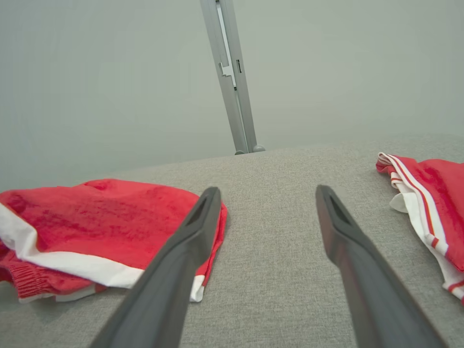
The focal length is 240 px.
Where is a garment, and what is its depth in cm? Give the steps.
Pixel: (65, 241)
Edge pixels: (70, 187), (76, 298)
Apparent span = √((76 − 70)² + (298 − 187)²) = 111 px
True span ≈ 11.8 cm
Distance = focal length × true span / apparent span = 240 × 11.8 / 111 = 25.5 cm
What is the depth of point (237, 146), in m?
0.778
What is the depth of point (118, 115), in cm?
72.4
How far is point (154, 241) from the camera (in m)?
0.247
